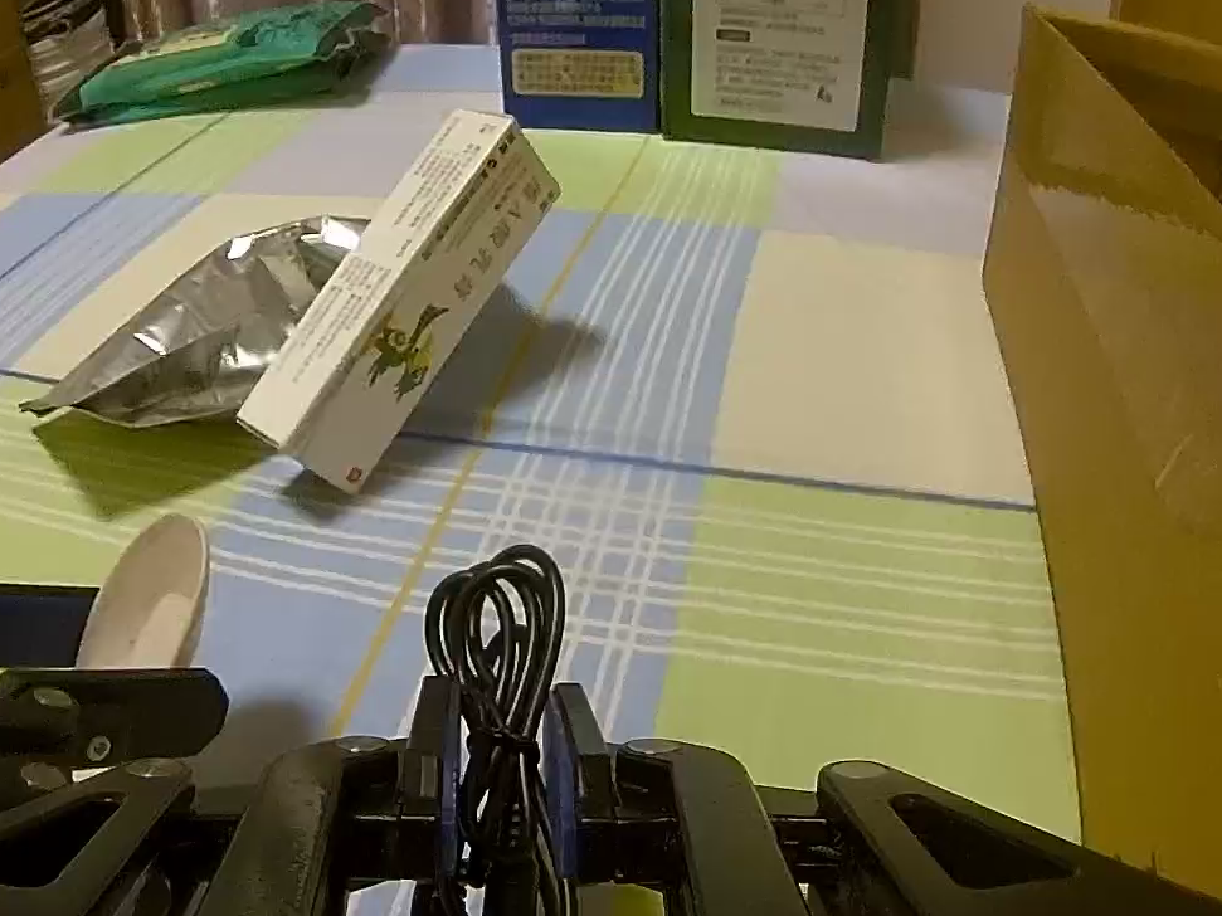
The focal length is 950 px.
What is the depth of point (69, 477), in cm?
31.3
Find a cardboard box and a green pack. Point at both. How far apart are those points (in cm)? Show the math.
Cardboard box: pixel (456, 219), depth ≈ 28.2 cm
Green pack: pixel (274, 54), depth ≈ 56.0 cm
Gap across the image ≈ 23.9 cm
Depth gap = 56.0 - 28.2 = 27.8 cm
Distance = sqrt(gap across the image^2 + depth gap^2) = sqrt(23.9^2 + 27.8^2) = 36.7 cm
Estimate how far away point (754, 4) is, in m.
0.43
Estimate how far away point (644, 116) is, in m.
0.50
